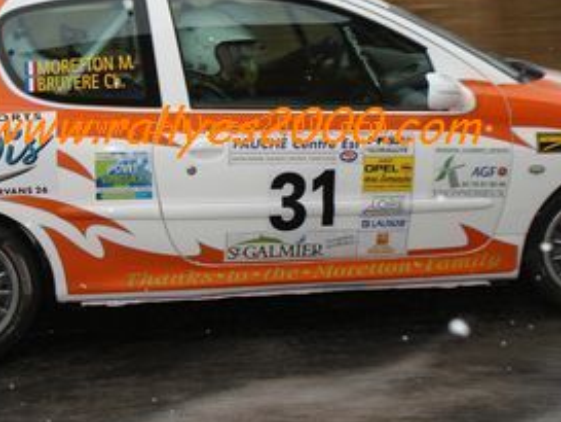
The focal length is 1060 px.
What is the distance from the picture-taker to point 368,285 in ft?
15.9

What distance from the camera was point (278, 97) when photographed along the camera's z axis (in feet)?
15.1

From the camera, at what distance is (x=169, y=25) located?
180 inches

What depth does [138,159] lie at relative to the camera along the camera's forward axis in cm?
451

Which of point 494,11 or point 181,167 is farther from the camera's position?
point 494,11

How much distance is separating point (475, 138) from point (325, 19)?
0.85 meters

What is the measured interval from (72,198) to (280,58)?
3.59ft

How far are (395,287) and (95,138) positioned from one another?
59.0 inches

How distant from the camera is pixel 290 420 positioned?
406 cm

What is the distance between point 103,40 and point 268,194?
3.23 ft

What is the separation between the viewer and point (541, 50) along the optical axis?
13.4 m

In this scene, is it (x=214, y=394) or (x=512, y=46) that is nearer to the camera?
(x=214, y=394)

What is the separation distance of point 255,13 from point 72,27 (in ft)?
2.66

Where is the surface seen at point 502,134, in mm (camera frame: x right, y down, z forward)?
(979, -338, 4720)

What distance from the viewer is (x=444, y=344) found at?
478 centimetres

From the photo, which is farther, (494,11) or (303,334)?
(494,11)

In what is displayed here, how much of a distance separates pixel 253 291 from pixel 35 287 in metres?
0.96

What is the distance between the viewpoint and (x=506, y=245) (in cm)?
485

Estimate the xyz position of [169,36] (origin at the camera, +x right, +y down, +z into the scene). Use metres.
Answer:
(-0.48, -0.76, 4.58)

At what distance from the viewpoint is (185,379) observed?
448cm

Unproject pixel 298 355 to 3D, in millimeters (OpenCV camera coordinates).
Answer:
(78, 624, 4704)
